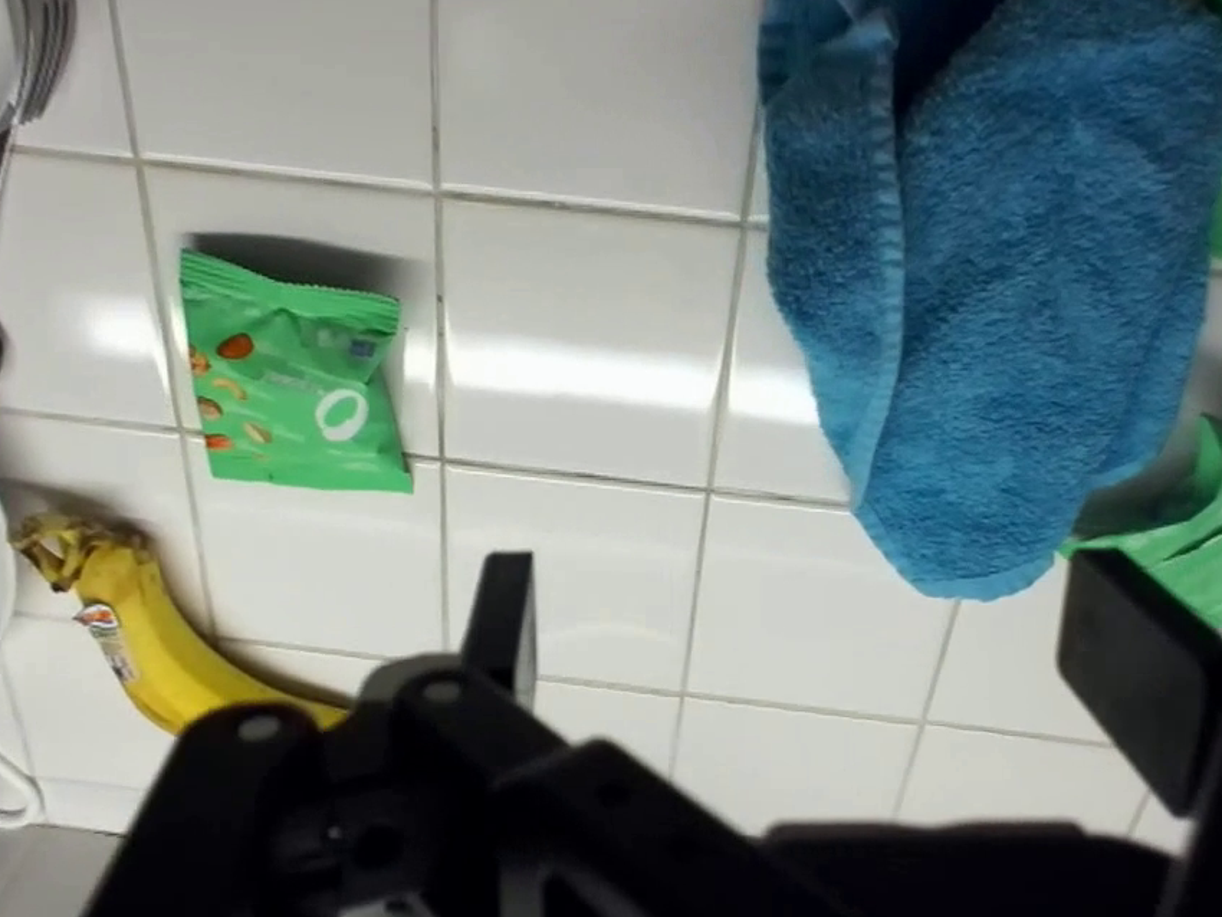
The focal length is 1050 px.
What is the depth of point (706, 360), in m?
0.404
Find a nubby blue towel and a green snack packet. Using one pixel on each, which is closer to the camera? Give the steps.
Nubby blue towel: at (1005, 91), depth ≈ 29.8 cm
Green snack packet: at (289, 338), depth ≈ 39.4 cm
Compare the depths: 29.8 < 39.4
Closer: nubby blue towel
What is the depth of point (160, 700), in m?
0.477
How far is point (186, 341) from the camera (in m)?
0.424
